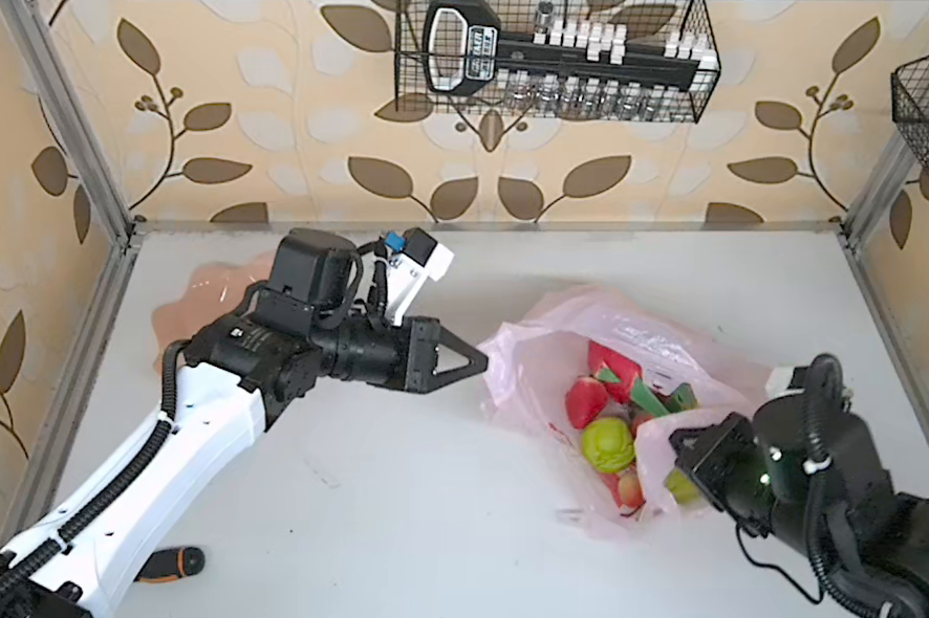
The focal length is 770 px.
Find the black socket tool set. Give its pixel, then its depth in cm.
(643, 79), 86.6 cm
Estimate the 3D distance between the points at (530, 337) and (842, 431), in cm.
30.5
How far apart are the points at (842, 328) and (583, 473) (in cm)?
46.8
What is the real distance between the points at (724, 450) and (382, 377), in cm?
28.9
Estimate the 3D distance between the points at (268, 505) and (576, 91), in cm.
82.4
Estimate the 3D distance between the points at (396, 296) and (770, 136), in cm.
71.7
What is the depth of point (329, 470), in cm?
96.3
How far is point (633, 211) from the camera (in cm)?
123.6
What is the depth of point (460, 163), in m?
1.169
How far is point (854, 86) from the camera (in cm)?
105.0
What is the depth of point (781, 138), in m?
1.126
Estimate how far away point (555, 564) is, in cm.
89.5
